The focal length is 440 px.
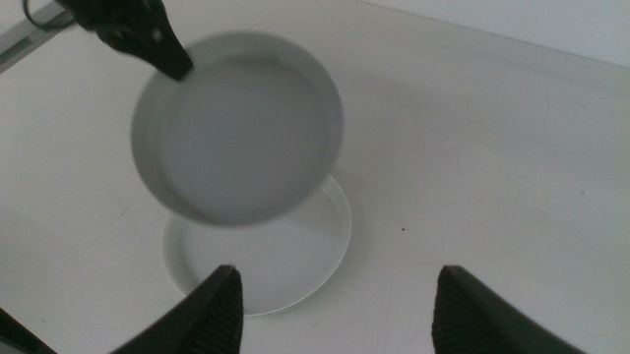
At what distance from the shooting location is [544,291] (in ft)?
1.269

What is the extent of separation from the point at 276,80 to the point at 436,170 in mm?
198

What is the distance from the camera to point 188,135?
15.65 inches

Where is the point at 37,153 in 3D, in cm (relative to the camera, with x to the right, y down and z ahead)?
(-33.8, -3.2, 55.8)

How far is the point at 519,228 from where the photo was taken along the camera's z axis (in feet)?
1.397

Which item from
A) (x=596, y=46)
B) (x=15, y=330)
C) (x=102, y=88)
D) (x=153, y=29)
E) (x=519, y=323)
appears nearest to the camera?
(x=519, y=323)

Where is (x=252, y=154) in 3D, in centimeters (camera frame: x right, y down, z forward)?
(-4.9, -2.2, 39.1)

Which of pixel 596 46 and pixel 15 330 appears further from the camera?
pixel 596 46

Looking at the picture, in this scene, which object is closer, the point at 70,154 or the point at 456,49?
the point at 70,154

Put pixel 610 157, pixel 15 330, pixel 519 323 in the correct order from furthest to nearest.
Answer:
pixel 610 157 → pixel 15 330 → pixel 519 323

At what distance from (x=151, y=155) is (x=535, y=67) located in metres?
0.465

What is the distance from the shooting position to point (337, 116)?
40.1cm

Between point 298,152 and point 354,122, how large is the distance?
0.159 metres

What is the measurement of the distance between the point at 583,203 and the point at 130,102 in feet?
1.788

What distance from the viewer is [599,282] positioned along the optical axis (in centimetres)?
38.6

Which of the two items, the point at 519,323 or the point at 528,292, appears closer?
the point at 519,323

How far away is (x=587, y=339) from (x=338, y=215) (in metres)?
0.234

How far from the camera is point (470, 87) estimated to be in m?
0.545

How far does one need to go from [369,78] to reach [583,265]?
1.045 ft

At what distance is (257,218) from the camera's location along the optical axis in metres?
0.379

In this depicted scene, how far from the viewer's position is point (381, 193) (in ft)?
1.528

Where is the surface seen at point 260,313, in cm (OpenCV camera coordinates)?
(-4.3, 11.9, 39.5)

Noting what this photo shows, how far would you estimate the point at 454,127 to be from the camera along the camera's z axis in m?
0.510
